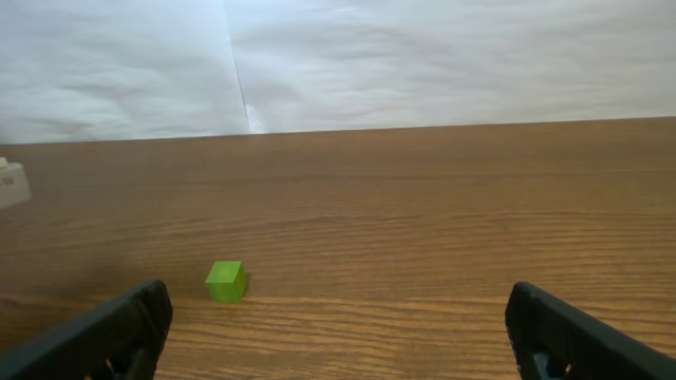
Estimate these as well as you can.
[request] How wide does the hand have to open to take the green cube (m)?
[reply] about 0.037 m
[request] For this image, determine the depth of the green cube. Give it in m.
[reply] about 0.307 m
